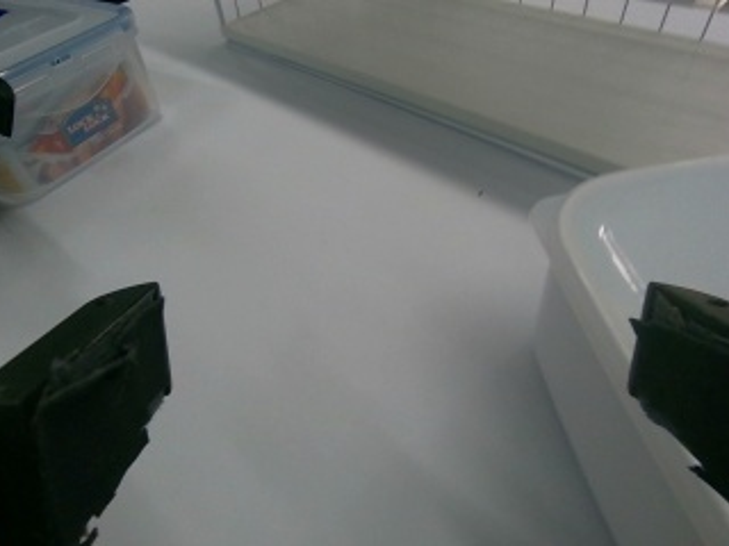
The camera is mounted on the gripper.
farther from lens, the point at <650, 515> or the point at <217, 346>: The point at <217, 346>.
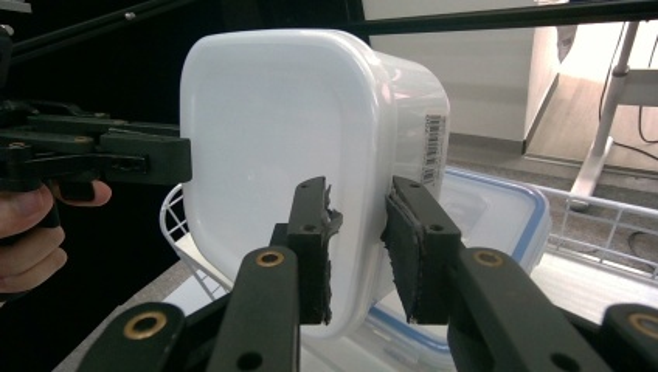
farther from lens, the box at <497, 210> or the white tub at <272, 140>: The box.
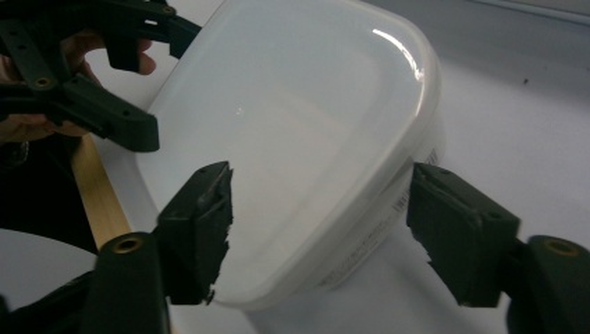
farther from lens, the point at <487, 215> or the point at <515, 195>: The point at <515, 195>.
